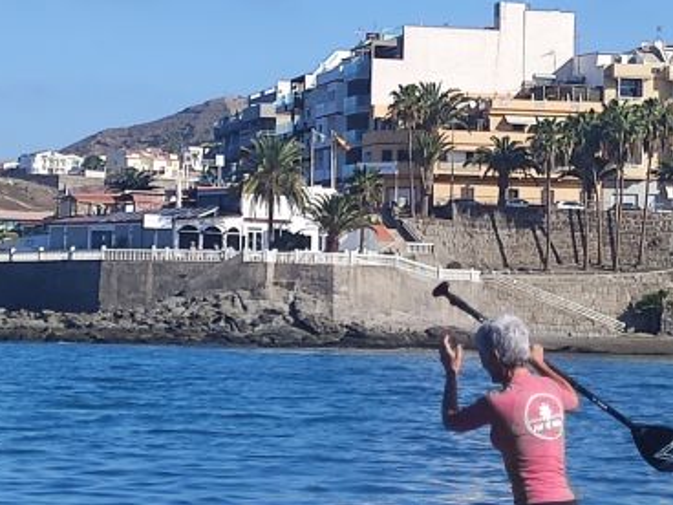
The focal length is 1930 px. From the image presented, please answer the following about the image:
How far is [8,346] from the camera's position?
75138 millimetres

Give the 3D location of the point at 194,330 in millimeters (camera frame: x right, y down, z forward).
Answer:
(-5825, 3205, 79609)

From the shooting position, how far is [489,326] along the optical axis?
12.4 meters

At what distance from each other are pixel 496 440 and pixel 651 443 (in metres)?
2.99

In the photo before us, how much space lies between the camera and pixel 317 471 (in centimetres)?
2516

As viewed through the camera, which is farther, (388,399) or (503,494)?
(388,399)

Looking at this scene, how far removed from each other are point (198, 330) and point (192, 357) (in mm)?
12632

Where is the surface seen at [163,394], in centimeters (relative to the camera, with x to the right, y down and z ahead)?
(-399, 328, 4472)

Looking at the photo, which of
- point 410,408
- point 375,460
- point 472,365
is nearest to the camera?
point 375,460

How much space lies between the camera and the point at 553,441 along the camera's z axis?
12.8 metres

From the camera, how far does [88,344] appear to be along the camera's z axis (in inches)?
3030

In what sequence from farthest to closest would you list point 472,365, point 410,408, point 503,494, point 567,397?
point 472,365
point 410,408
point 503,494
point 567,397

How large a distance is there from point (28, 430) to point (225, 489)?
10395 mm

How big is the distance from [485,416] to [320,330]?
2634 inches

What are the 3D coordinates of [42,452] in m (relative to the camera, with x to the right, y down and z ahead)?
(-4.19, 2.87, 27.73)

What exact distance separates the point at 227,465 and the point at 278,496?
165 inches

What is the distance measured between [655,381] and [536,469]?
44884 mm

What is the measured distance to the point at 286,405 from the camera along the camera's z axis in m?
40.8

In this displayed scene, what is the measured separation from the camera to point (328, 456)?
27.5 meters

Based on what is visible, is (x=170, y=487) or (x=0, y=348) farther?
(x=0, y=348)

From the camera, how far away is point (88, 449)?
93.7ft

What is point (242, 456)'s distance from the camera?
27537mm
